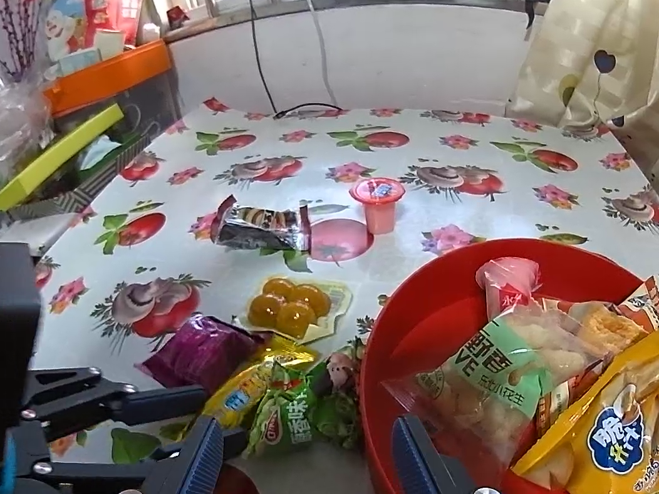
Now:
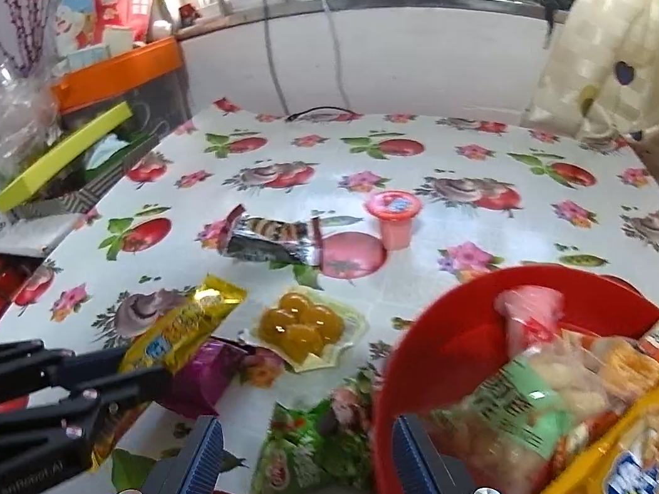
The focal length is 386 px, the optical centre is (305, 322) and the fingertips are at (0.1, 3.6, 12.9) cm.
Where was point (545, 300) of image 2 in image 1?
[523, 270]
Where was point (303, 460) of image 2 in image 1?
[297, 416]
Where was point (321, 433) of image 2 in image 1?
[316, 393]
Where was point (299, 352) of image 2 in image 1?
[295, 326]
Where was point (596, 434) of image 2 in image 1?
[577, 392]
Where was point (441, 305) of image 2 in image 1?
[421, 275]
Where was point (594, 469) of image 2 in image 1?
[577, 425]
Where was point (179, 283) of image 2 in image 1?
[174, 272]
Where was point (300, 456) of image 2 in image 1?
[294, 412]
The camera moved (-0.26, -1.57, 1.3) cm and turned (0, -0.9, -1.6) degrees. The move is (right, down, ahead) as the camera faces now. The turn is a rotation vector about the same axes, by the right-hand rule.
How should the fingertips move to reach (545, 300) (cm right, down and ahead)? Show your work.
Match in image 1: (523, 270)
Lens distortion: too large to triangulate
Depth by eye ≈ 19.6 cm
Right of the camera ≈ 14.1 cm
Down from the camera ≈ -1.3 cm
From the fingertips = (right, down, depth) - fingertips = (14.1, -1.3, 19.6) - (0.1, 3.6, 12.9) = (14.0, -4.9, 6.7) cm
Would closing now pinch that exact spot? no
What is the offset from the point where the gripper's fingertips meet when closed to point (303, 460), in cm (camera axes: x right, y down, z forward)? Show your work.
Match in image 1: (297, 416)
Lens distortion: too large to triangulate
Depth by eye ≈ 18.2 cm
Right of the camera ≈ -0.1 cm
Down from the camera ≈ 6.8 cm
From the fingertips = (right, down, depth) - fingertips = (-0.1, 6.8, 18.2) - (0.1, 3.6, 12.9) = (-0.2, 3.2, 5.3) cm
Would closing now pinch that exact spot? no
